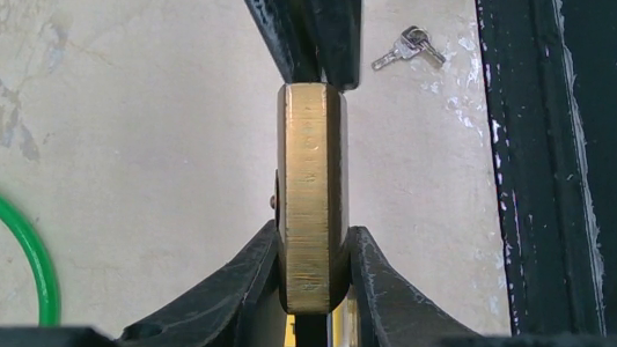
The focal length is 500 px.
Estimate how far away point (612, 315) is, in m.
0.35
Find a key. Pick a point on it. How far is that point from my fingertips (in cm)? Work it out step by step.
Where the fingertips would meet: at (318, 236), depth ≈ 14.8 cm
Key: at (404, 51), depth ≈ 39.8 cm
Ahead = object depth - fingertip depth = 39.8 - 14.8 = 25.0 cm
Right of the fingertips ≈ 5.5 cm
Down from the fingertips ≈ -10.7 cm
Total distance = sqrt(ahead^2 + right^2 + down^2) = sqrt(25.0^2 + 5.5^2 + (-10.7)^2) = 27.7 cm
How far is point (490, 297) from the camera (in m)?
0.36
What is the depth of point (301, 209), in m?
0.10
